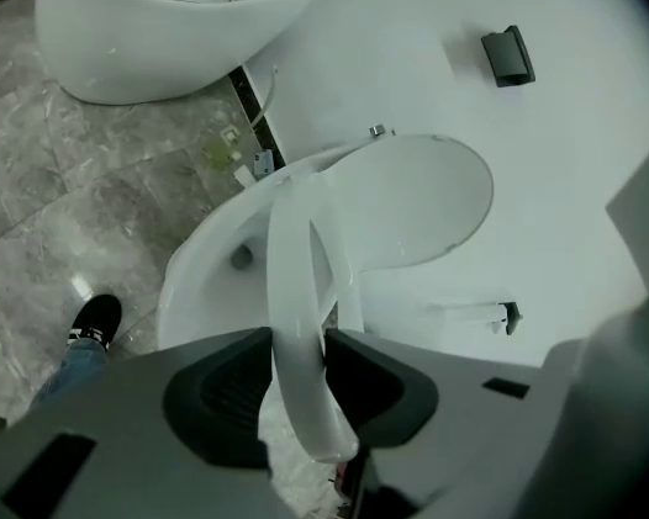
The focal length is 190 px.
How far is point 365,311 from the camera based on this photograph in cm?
118.1

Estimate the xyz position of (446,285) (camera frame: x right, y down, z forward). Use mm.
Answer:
(608, 135, 864)

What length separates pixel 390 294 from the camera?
3.362 feet

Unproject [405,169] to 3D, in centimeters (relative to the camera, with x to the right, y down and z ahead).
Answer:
(20.1, -21.3, 40.8)

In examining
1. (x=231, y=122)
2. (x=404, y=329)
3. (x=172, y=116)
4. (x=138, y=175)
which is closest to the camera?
(x=138, y=175)

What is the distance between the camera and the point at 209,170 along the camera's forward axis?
55.1cm

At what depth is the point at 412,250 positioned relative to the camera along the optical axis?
0.516 meters

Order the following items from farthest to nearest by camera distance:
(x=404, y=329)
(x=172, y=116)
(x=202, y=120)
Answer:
(x=404, y=329) > (x=202, y=120) > (x=172, y=116)

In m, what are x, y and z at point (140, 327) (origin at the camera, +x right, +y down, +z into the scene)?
(-0.502, 0.206, 0.355)

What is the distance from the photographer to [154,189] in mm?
392

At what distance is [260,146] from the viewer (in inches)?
30.31

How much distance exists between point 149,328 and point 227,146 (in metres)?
0.642

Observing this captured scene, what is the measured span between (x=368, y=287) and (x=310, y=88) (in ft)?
3.334

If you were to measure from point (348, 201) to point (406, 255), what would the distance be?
23.0cm

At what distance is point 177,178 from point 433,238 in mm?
805

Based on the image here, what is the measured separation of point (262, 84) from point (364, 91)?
462 millimetres

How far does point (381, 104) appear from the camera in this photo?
1.734 ft

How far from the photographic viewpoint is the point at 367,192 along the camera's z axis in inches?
18.02

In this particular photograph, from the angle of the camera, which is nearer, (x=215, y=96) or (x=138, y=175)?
(x=138, y=175)

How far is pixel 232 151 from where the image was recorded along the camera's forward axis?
55.8 cm

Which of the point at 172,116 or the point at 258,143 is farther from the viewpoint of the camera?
the point at 258,143

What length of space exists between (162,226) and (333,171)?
1.713ft
